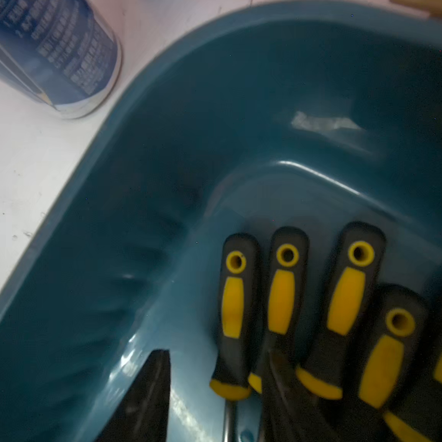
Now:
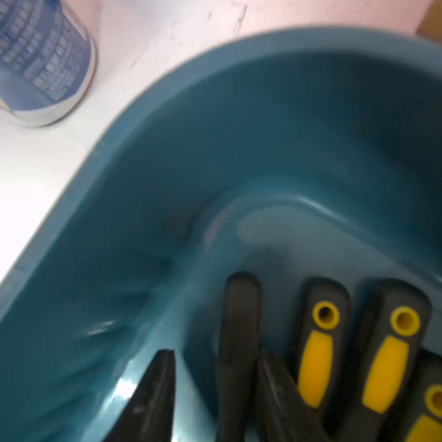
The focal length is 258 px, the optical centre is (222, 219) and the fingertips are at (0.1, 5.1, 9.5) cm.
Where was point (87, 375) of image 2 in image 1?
[111, 321]
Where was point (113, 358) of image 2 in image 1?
[132, 308]
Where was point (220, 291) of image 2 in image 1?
[223, 250]
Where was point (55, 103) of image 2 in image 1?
[88, 97]
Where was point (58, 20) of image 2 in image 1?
[90, 25]
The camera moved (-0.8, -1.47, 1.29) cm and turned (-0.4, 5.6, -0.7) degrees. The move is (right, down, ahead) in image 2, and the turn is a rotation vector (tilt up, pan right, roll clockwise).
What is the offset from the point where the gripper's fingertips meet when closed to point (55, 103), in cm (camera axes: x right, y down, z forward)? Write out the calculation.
Same point in image 1: (88, 97)
Lens distortion: small, but non-square pixels can throw off triangulation
Depth by eye ≈ 13.3 cm
Right of the camera ≈ -8.6 cm
Down from the camera ≈ -5.6 cm
From the fingertips = (right, down, depth) - fingertips = (-8.6, -5.6, 13.3) - (0.1, 5.1, 9.5) = (-8.7, -10.7, 3.8) cm
Between the fingers? no
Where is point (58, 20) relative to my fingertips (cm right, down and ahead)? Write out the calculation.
Same point in image 1: (90, 25)
Lens distortion: small, but non-square pixels can throw off triangulation
Depth by eye ≈ 11.8 cm
Right of the camera ≈ -7.5 cm
Down from the camera ≈ -8.5 cm
From the fingertips = (right, down, depth) - fingertips = (-7.5, -8.5, 11.8) - (0.1, 5.1, 9.5) = (-7.6, -13.6, 2.3) cm
Between the fingers? no
